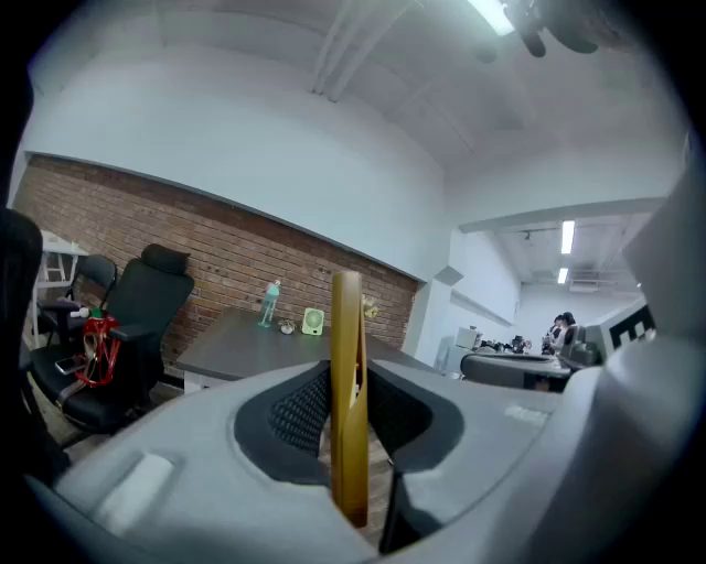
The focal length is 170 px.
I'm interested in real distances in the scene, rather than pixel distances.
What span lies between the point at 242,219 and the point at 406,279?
63.19 inches

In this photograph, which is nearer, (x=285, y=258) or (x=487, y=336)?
(x=285, y=258)

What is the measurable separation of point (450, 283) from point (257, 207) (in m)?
2.062

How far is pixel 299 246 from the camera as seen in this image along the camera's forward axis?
4.005 ft

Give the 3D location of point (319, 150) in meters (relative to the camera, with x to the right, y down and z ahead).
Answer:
(-0.249, -1.033, 1.114)

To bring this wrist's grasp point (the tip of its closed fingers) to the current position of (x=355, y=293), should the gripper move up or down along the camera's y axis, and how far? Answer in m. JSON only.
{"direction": "up", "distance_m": 0.044}

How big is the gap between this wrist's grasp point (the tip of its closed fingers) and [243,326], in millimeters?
867

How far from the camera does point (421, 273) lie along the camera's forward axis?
5.499ft

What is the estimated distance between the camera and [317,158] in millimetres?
1110

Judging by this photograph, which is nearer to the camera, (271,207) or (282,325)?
(282,325)

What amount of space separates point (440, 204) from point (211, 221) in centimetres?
236.9

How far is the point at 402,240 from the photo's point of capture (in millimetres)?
1532

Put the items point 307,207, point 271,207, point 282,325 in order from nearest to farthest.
1. point 282,325
2. point 271,207
3. point 307,207

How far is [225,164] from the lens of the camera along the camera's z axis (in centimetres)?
81.3

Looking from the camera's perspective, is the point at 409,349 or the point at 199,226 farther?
the point at 409,349

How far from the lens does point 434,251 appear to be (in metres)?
1.737

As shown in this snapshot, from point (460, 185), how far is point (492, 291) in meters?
2.334

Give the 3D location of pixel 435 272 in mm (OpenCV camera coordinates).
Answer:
(902, -80, 1668)

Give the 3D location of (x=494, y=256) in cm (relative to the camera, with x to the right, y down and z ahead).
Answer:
(305.0, -51.0, 286.9)

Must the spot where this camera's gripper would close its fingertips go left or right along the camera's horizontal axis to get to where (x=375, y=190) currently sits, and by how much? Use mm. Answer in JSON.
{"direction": "right", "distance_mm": 213}

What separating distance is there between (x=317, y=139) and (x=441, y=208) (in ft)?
5.374

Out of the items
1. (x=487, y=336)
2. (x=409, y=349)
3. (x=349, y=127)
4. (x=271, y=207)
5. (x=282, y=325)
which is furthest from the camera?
(x=487, y=336)

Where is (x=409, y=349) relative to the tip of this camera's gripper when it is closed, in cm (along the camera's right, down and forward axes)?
(62.7, 70.0, 155.1)

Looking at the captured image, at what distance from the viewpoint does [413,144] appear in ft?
5.388

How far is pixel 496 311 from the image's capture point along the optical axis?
9.843 ft

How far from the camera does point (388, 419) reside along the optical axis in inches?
3.00

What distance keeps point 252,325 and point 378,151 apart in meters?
1.813
